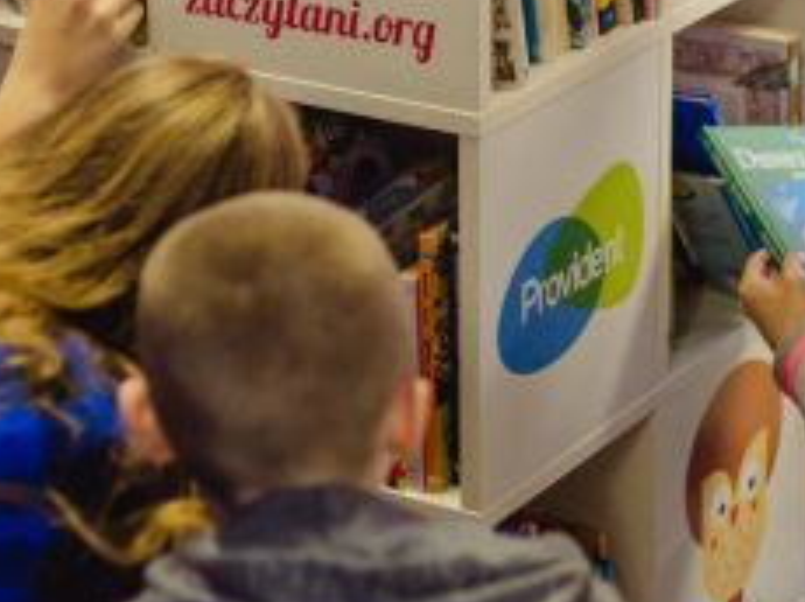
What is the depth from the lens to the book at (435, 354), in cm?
237.5
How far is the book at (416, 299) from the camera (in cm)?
238.9
